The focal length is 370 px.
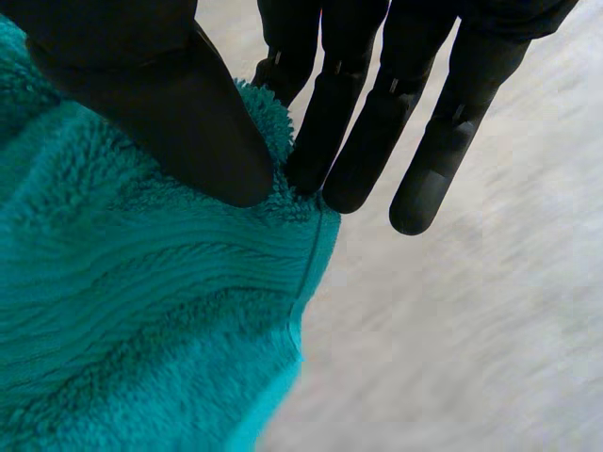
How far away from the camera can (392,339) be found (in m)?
0.508

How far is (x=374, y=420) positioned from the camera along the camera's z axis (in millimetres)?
483

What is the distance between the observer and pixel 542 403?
0.497 metres

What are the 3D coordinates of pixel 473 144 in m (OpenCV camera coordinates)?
(0.277, -0.124, 0.584)

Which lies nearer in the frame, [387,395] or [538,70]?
[387,395]

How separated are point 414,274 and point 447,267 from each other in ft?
0.165

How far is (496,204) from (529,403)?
0.280 meters

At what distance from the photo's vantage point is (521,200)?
1.855ft

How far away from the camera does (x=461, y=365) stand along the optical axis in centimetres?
50.4

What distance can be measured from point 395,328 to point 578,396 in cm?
26.4

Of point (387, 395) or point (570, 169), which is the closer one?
point (387, 395)

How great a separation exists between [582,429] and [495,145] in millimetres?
416

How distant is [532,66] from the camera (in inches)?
24.65

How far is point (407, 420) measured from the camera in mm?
484

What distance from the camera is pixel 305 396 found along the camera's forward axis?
0.486 meters

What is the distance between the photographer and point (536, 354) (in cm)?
51.2

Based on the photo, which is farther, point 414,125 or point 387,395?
point 414,125

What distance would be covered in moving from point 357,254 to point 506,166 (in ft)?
0.918

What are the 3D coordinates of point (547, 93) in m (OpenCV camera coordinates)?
(0.417, -0.216, 0.614)

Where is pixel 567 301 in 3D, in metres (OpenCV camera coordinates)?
(0.390, 0.114, 0.532)

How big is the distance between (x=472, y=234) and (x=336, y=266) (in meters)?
0.210
